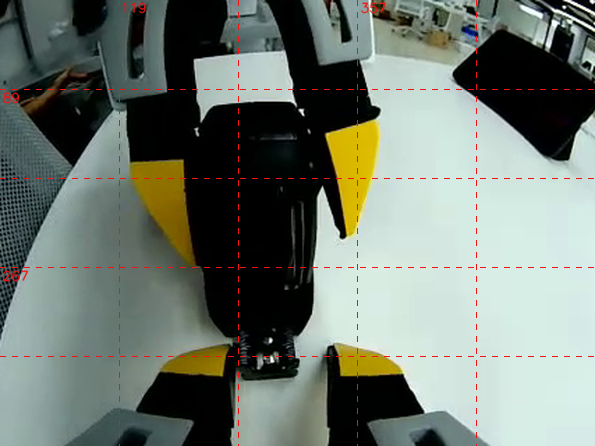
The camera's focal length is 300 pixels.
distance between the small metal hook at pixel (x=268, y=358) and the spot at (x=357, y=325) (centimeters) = 5.0
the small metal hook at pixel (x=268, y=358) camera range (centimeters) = 11.5
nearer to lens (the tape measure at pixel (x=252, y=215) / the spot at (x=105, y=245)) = tape measure at pixel (x=252, y=215)
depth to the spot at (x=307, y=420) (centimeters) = 11.0
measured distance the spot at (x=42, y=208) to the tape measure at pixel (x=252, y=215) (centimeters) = 24.6
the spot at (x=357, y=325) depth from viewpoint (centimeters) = 14.1
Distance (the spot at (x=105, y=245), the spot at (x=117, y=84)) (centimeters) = 12.2
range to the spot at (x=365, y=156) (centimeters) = 10.9
